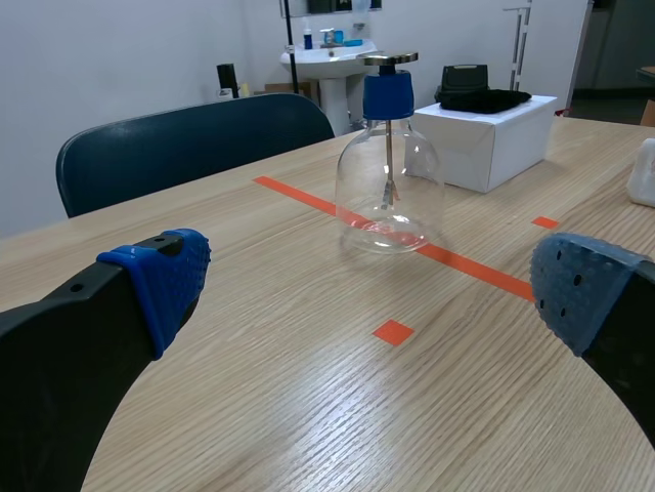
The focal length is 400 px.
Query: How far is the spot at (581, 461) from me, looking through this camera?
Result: The spot at (581, 461) sits about 187 millimetres away.
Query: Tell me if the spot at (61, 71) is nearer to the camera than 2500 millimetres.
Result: yes
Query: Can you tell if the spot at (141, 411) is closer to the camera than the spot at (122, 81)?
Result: yes
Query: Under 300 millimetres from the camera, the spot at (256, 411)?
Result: yes
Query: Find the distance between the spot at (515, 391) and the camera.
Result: The camera is 223 millimetres from the spot at (515, 391).
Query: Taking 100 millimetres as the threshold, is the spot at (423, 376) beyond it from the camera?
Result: yes
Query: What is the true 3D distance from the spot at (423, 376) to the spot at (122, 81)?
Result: ~1485 millimetres
